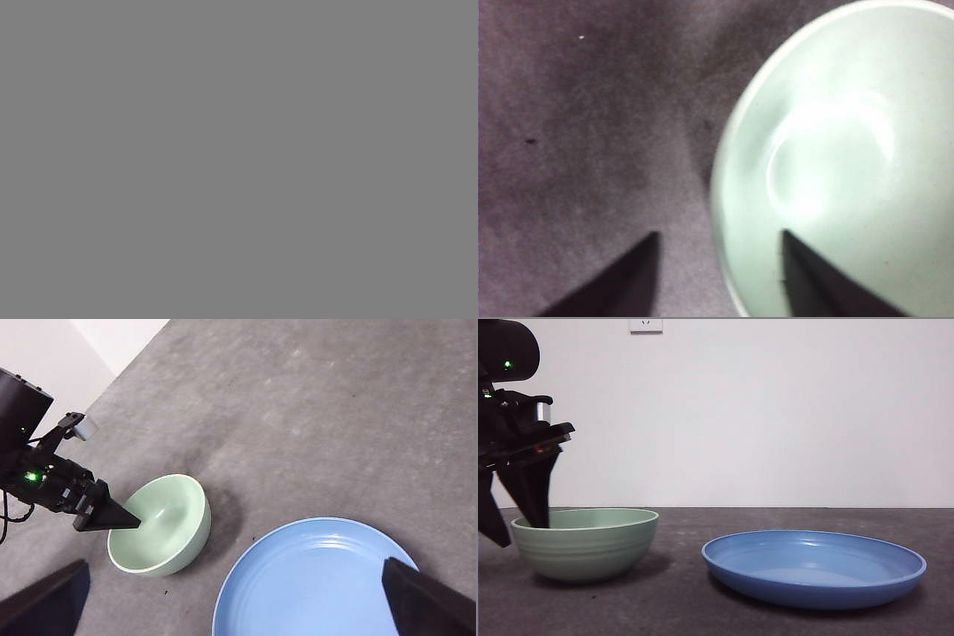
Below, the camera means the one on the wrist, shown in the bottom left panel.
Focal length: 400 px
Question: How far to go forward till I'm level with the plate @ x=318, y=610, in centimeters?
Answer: Around 20.0 cm forward.

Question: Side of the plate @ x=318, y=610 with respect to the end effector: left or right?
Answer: Right, I think.

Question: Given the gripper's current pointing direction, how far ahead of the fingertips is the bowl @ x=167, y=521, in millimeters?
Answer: 373 mm from the fingertips.

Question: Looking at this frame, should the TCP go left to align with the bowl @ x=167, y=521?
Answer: Yes

